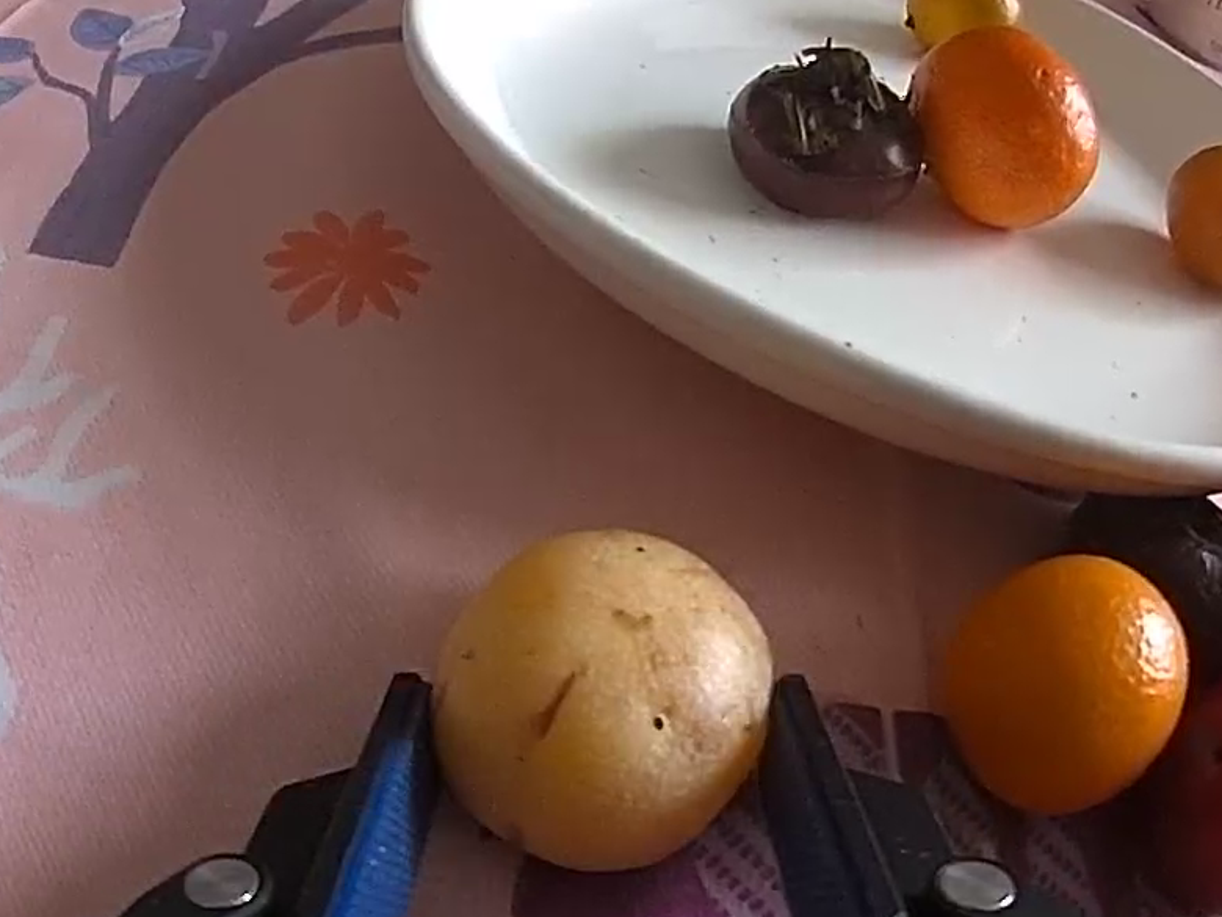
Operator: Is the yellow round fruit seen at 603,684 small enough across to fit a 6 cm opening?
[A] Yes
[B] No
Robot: A
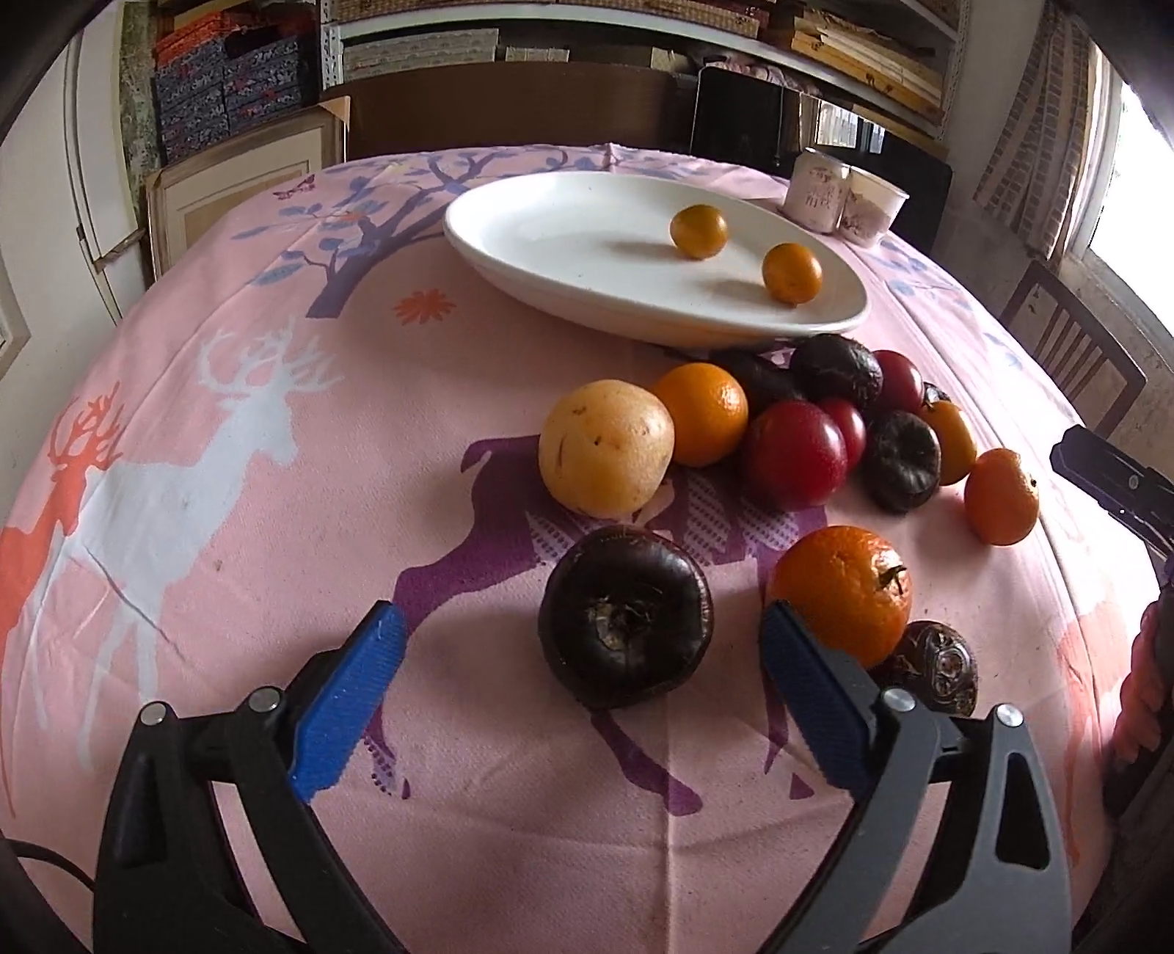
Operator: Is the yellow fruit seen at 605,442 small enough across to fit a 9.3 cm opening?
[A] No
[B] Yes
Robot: B
